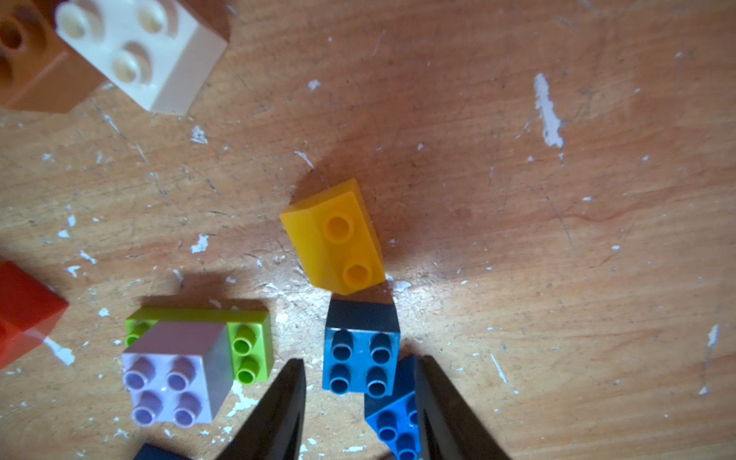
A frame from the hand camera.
Considering only horizontal position, should the lilac brick at pixel (177, 363) be moved right or left to be centred in the frame? Answer: right
In image coordinates, must the yellow brick at pixel (328, 224) move up or down to reach the blue brick at pixel (361, 326)? Answer: down
If the robot picked up the lilac brick at pixel (177, 363), which way would it have to carry it in the image to reach the yellow brick at pixel (328, 224), down or up? Answer: up
To bring the yellow brick at pixel (328, 224) to the lilac brick at pixel (177, 363), should the robot move it toward the left or the right side of the image? Answer: left
The lilac brick at pixel (177, 363): which way does the blue brick at pixel (361, 326) have to move to get there, right or left? Answer: left
